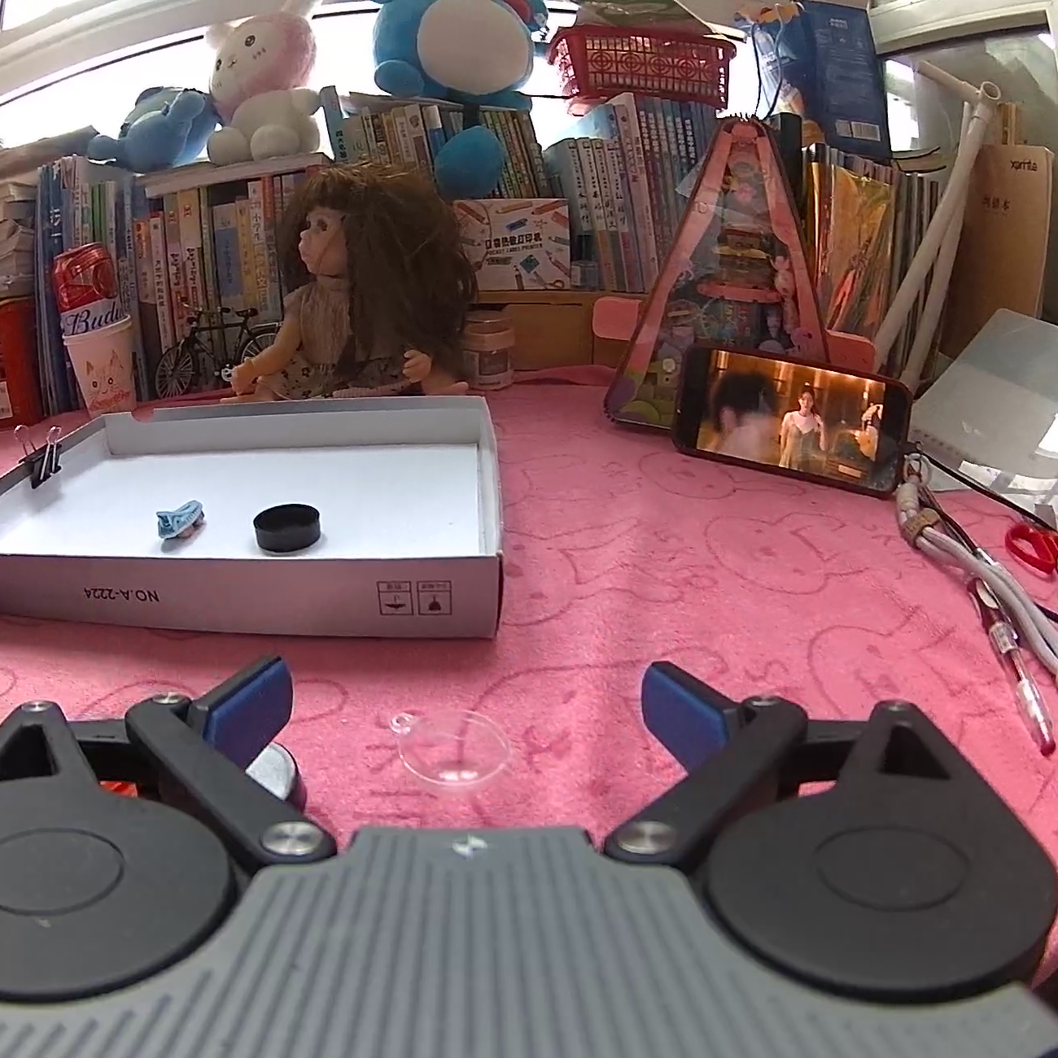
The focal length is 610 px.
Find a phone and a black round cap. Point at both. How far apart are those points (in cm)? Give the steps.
Phone: pixel (806, 420), depth ≈ 35.9 cm
Black round cap: pixel (291, 526), depth ≈ 28.6 cm
Difference in the image plane ≈ 31.9 cm
Depth difference = 35.9 - 28.6 = 7.3 cm
Straight-line distance = sqrt(difference in the image plane^2 + depth difference^2) = sqrt(31.9^2 + 7.3^2) = 32.7 cm
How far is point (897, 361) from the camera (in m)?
0.542
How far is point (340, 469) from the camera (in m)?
0.379
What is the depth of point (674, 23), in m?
0.459
